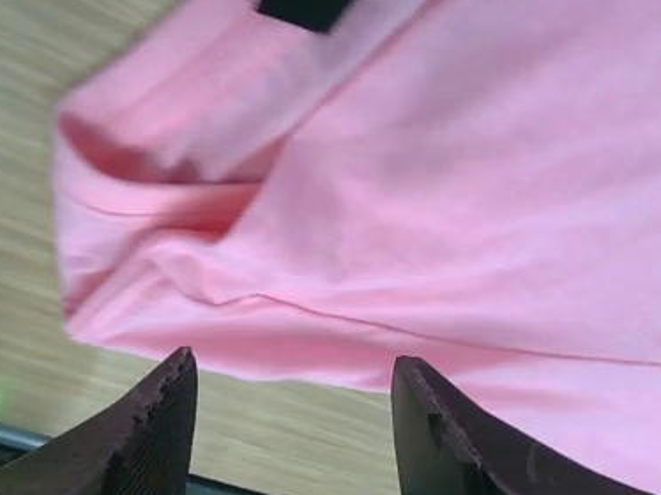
Input: How far would my fingertips travel in a straight line to get to the salmon-pink soft cloth t-shirt at x=566, y=170? Give it in m. No need to be exact. Tell me briefly.
Output: 0.09 m in a straight line.
